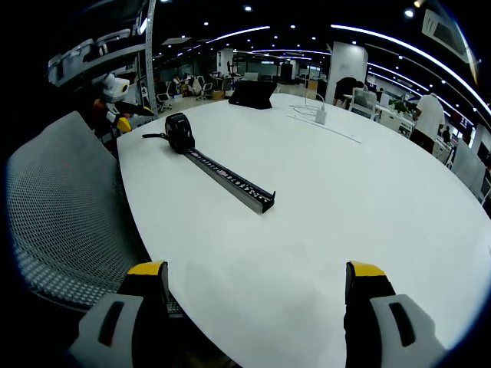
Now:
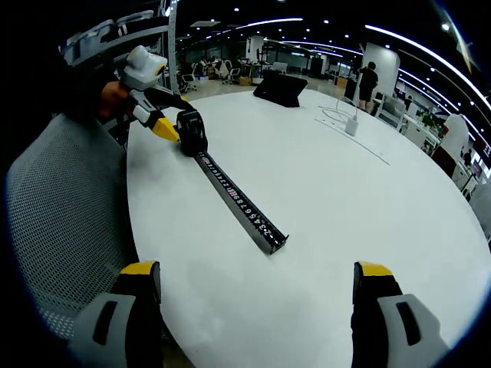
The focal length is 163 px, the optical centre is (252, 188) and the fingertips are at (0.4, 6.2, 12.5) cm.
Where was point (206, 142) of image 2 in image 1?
[193, 140]
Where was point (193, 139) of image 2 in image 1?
[181, 138]
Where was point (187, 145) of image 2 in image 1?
[176, 143]
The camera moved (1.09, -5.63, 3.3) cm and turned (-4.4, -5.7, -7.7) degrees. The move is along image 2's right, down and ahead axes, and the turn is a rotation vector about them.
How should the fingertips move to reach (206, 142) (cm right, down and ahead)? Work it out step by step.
In image 1: (193, 140)
Lens distortion: too large to triangulate
Estimated depth ≈ 31.3 cm
Right of the camera ≈ -9.2 cm
Down from the camera ≈ -9.2 cm
From the fingertips = (right, down, depth) - fingertips = (-9.2, -9.2, 31.3) - (0.4, 6.2, 12.5) = (-9.6, -15.4, 18.8) cm
Between the fingers? no
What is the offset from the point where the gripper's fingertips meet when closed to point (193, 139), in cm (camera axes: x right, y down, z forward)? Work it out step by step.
In image 1: (181, 138)
Lens distortion: too large to triangulate
Estimated depth ≈ 29.3 cm
Right of the camera ≈ -11.3 cm
Down from the camera ≈ -9.6 cm
From the fingertips = (right, down, depth) - fingertips = (-11.3, -9.6, 29.3) - (0.4, 6.2, 12.5) = (-11.7, -15.8, 16.8) cm
Between the fingers? no
